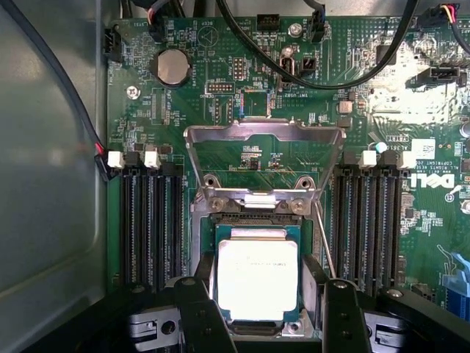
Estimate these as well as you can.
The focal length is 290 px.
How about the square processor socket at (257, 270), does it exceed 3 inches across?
No.

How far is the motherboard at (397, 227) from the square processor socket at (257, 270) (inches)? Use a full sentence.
The 3D distance between the motherboard at (397, 227) and the square processor socket at (257, 270) comes to 3.5 inches.

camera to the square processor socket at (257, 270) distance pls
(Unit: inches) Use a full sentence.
The square processor socket at (257, 270) sits 5.4 inches from the camera.

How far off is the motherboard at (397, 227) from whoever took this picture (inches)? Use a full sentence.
The distance between the lens and the motherboard at (397, 227) is 6.5 inches.

